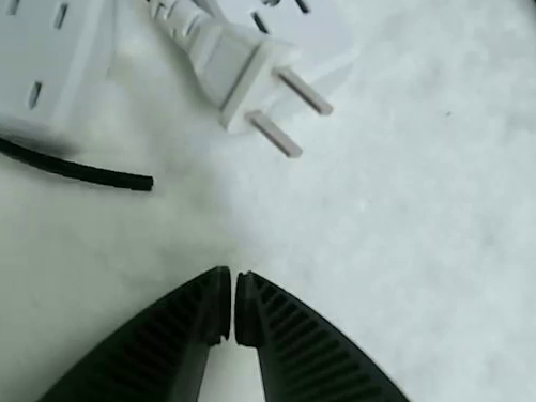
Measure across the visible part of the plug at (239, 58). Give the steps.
Real size ≈ 2.1 cm
Edge pixels: (218, 107), (253, 29)
Apparent size = √((253 - 218)² + (107 - 29)²) = 85 px
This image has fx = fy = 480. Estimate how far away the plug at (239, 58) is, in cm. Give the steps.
Distance = focal length × real size / apparent size = 480 × 2.1 / 85 = 11.9 cm
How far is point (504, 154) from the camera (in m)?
0.138
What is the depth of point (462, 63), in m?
0.140
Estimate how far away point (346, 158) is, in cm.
13.7
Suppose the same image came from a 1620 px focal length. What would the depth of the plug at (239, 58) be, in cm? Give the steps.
Distance = focal length × real size / apparent size = 1620 × 2.1 / 85 = 40.0 cm
